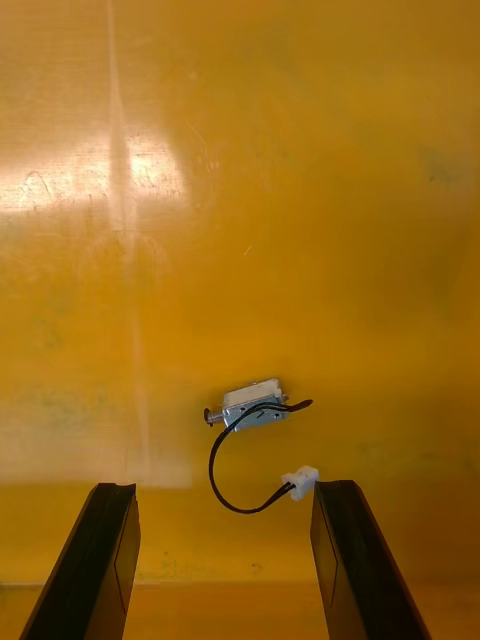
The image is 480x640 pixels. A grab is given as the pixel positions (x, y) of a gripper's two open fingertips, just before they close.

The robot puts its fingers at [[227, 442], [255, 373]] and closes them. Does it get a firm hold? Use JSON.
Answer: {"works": false, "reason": "slips"}

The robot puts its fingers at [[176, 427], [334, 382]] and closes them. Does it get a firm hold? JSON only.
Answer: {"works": false, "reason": "slips"}

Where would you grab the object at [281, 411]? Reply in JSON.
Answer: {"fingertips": [[229, 362], [266, 447]]}

